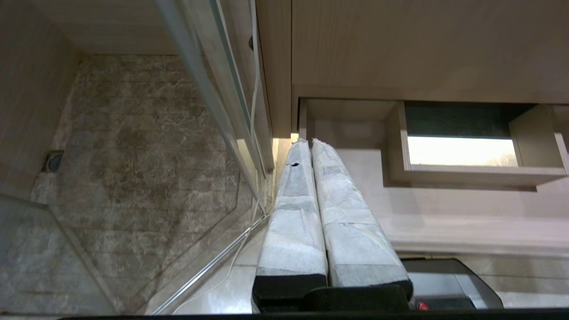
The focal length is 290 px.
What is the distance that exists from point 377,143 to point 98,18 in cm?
111.1

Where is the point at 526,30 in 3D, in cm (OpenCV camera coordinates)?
(42.5, -23.9, 49.7)

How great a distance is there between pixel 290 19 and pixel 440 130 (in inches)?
27.17

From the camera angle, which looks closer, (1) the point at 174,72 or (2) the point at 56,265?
(2) the point at 56,265

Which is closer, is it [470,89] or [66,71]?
[470,89]

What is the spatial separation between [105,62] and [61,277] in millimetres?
874

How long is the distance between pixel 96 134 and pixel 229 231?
2.199 ft

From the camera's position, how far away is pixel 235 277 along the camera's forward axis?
989 mm

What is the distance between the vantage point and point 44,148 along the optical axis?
1.131m

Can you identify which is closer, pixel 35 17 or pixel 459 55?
pixel 459 55

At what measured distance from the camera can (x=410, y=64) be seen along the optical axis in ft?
1.944

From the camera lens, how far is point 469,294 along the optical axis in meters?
0.762

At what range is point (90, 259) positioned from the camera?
998mm

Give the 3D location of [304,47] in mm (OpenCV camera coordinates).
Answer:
(44, -229, 553)

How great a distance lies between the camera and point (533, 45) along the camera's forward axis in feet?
1.750

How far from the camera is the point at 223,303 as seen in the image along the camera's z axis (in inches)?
37.96

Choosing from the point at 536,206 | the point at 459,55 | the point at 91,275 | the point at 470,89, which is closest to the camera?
the point at 459,55

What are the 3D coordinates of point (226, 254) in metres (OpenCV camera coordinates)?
(-0.189, 0.296, 0.984)

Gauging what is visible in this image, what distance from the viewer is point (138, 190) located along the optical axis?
1070 millimetres

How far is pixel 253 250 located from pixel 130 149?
61.5cm

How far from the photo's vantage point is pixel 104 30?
114.4 cm

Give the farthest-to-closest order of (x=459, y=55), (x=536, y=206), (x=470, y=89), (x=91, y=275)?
(x=91, y=275)
(x=536, y=206)
(x=470, y=89)
(x=459, y=55)

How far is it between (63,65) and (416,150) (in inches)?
54.92
